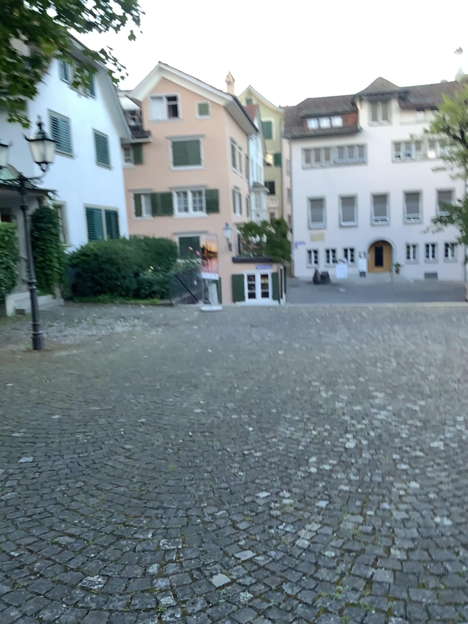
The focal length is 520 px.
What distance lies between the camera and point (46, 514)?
2.92 m

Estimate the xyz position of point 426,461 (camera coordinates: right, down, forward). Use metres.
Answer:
(1.33, 1.07, 3.58)

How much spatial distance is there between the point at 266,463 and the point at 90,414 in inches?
79.4

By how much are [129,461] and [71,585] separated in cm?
147

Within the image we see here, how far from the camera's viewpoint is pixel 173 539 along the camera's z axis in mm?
2621

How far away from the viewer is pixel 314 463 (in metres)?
3.56

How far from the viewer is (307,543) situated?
2516mm

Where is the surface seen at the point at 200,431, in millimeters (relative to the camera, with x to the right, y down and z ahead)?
(-275, 1049, 4336)

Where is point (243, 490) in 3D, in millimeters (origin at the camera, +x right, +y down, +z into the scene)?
(66, 1125, 3178)

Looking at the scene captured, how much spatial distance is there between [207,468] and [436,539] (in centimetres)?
153

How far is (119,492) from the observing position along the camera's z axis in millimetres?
3199

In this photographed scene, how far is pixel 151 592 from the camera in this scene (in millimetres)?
2199

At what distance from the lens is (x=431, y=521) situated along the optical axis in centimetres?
273

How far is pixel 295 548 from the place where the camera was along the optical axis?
248 centimetres

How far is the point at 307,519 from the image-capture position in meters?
2.76
